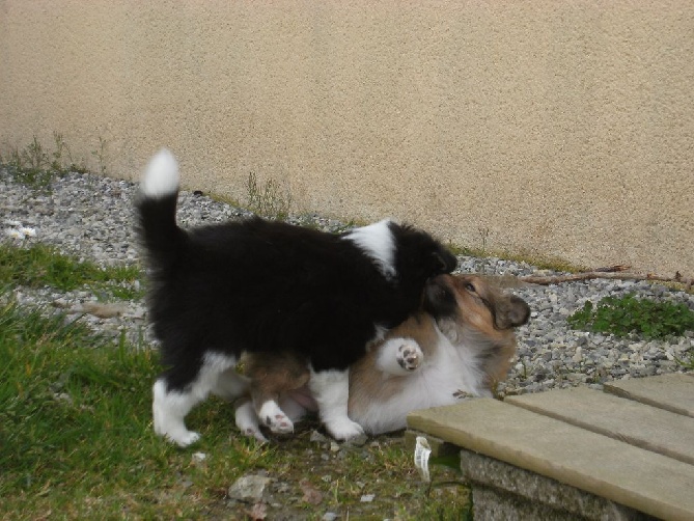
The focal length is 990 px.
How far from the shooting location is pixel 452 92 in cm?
712

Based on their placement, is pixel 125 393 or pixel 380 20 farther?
pixel 380 20

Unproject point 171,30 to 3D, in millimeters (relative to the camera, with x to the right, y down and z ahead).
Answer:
(-1601, -2099, 9048)

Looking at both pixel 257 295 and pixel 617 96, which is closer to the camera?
pixel 257 295

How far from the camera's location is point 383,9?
7.46m

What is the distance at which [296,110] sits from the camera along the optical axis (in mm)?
8203

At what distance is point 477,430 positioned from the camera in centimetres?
279

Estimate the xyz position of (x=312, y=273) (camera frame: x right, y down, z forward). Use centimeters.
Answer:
(-13, 5, 370)

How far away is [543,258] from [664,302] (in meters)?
1.32

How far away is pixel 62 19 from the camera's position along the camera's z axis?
9947 millimetres

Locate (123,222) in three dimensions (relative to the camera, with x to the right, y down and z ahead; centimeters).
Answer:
(-176, -30, 783)

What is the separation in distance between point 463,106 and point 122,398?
4.00 meters

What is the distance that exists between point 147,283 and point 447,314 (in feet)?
3.99

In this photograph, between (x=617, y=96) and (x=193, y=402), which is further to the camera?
(x=617, y=96)

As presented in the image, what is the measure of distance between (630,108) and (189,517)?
4192mm

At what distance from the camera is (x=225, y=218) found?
7.95 meters

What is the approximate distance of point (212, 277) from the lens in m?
3.60

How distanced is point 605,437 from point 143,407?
71.4 inches

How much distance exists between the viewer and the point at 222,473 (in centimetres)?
340

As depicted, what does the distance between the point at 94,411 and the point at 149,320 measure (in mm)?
392

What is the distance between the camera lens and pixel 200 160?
897 centimetres

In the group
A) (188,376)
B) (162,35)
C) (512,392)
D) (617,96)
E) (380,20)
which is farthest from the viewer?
(162,35)

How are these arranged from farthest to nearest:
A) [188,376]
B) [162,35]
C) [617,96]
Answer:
[162,35], [617,96], [188,376]
